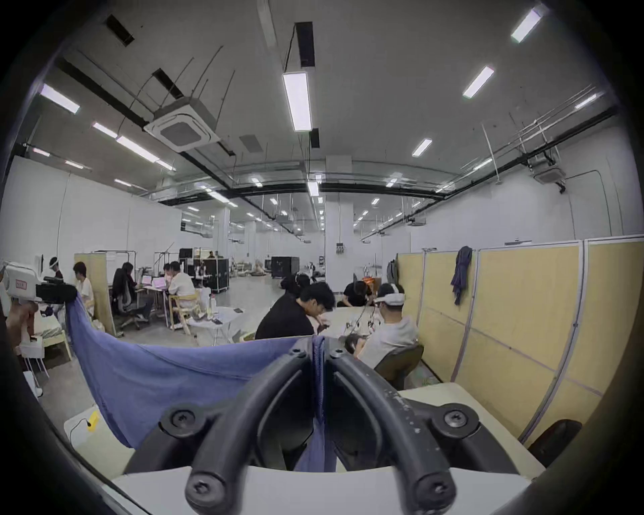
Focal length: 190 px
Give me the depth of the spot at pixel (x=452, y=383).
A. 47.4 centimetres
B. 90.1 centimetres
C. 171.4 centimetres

B.

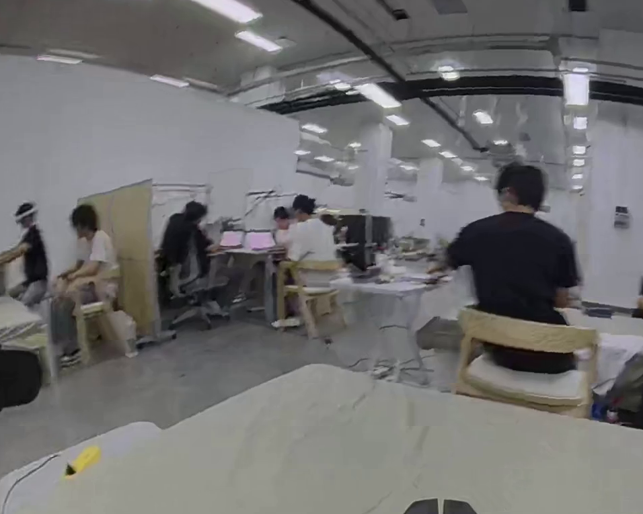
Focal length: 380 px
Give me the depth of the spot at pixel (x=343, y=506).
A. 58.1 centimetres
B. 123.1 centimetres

A.

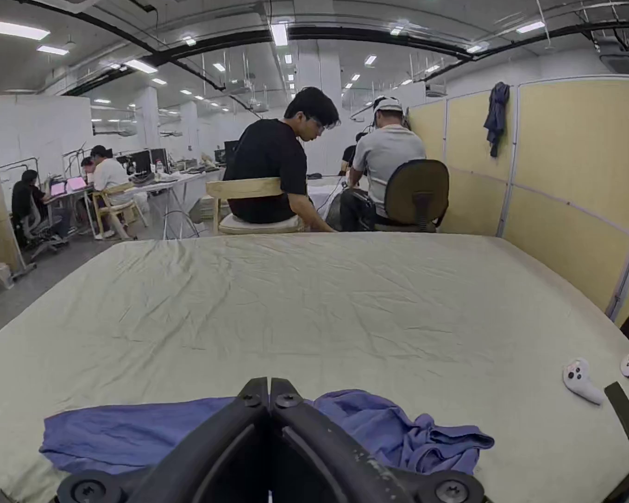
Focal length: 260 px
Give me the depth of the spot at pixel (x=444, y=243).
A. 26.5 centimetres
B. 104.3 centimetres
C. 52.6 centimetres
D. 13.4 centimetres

B.

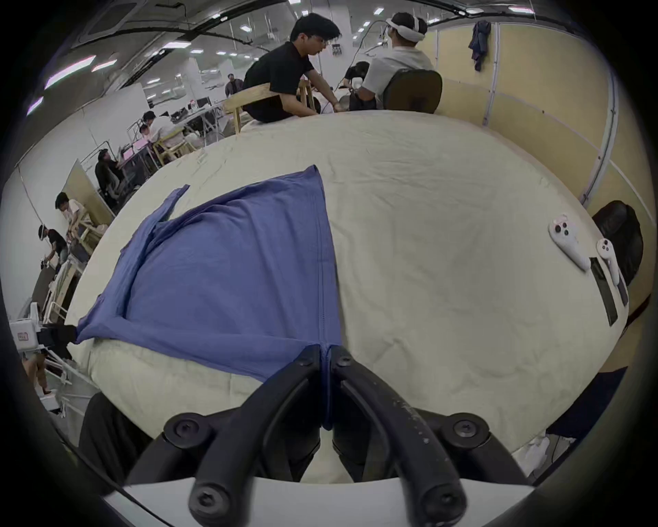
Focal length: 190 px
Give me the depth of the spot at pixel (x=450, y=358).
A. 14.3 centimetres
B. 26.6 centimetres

A.

